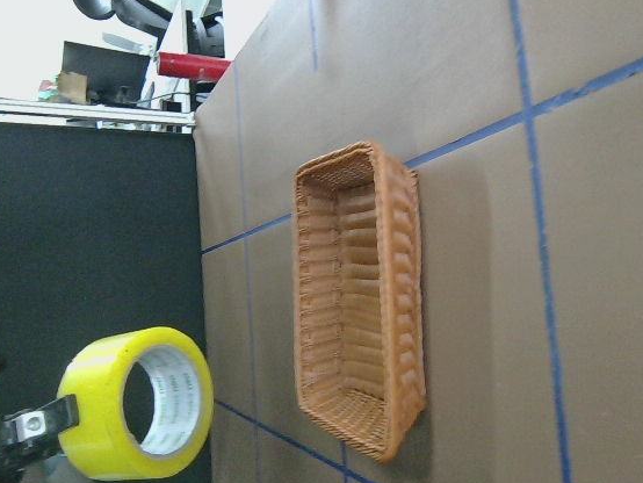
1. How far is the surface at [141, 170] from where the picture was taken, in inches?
59.5 in.
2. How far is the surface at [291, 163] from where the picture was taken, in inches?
36.9 in.
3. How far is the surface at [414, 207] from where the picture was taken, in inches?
23.7 in.
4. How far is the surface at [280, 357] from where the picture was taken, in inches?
39.9 in.
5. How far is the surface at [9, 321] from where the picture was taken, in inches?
53.0 in.
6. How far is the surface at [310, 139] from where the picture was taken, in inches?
34.1 in.
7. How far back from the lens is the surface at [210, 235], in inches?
57.0 in.
